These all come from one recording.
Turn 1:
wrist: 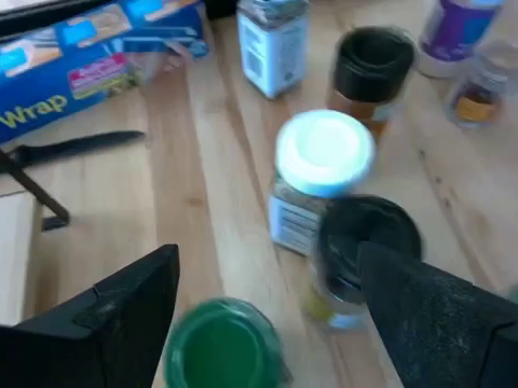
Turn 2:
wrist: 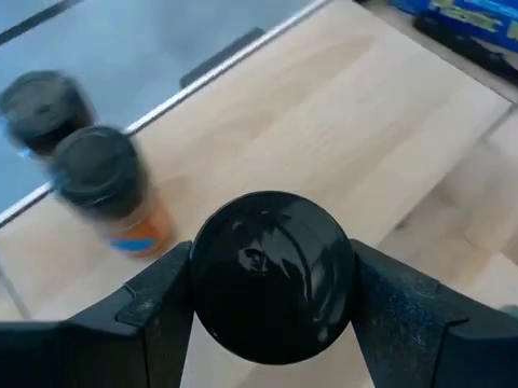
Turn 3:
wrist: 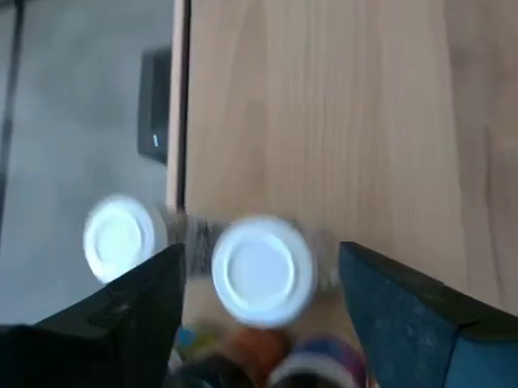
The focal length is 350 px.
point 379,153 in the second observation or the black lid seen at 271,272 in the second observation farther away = point 379,153 in the second observation
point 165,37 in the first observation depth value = 32.6 centimetres
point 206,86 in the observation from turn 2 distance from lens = 31.3 centimetres
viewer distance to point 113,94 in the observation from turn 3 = 144.0 centimetres
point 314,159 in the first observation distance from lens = 16.7 centimetres
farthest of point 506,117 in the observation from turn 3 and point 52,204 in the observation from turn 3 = point 52,204 in the observation from turn 3
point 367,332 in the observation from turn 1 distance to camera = 22.9 centimetres
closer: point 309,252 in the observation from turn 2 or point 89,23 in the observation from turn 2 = point 309,252 in the observation from turn 2
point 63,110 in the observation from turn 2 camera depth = 16.8 centimetres
